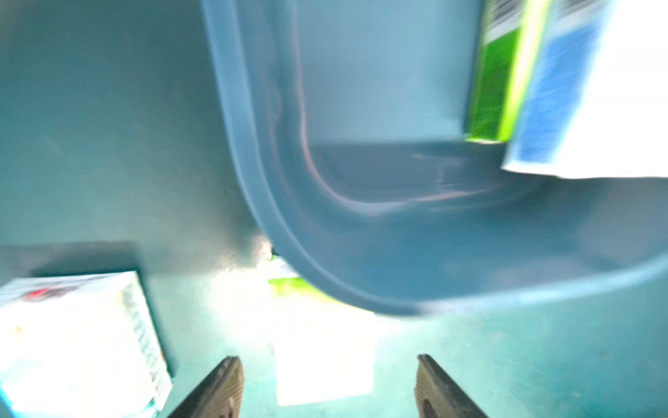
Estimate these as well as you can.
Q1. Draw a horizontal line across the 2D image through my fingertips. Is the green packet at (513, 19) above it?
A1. Yes.

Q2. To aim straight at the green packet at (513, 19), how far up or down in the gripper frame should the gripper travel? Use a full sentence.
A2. In the eye-in-hand camera, the up/down gap between the gripper's aim and the green packet at (513, 19) is 4.4 in up.

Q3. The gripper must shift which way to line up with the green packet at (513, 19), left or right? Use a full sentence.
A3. In this image, the green packet at (513, 19) sits on the gripper's right.

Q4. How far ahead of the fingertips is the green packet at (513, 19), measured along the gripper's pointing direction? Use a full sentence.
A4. In the gripper's forward direction, the gap from the tips to the green packet at (513, 19) measures 1.7 in.

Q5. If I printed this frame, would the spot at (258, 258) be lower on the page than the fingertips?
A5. No.

